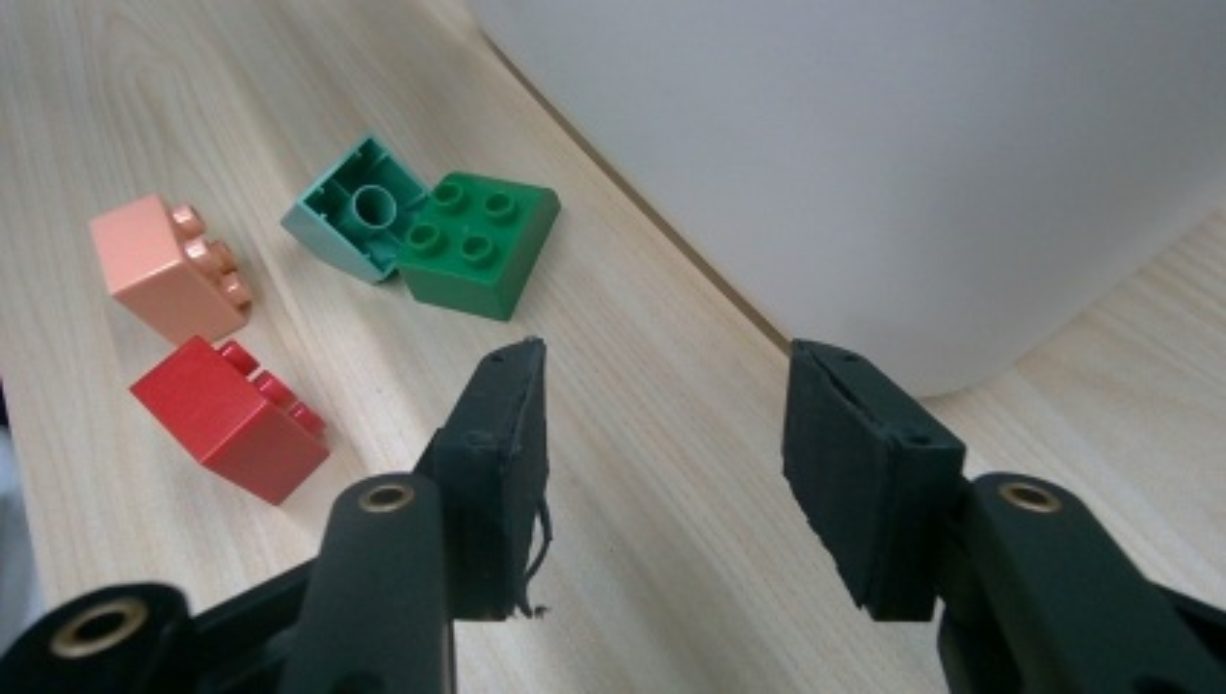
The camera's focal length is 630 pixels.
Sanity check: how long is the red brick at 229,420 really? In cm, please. 4.2 centimetres or so.
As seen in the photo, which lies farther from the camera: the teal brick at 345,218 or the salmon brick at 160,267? The teal brick is the more distant one.
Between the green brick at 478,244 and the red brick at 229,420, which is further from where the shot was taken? My answer is the green brick.
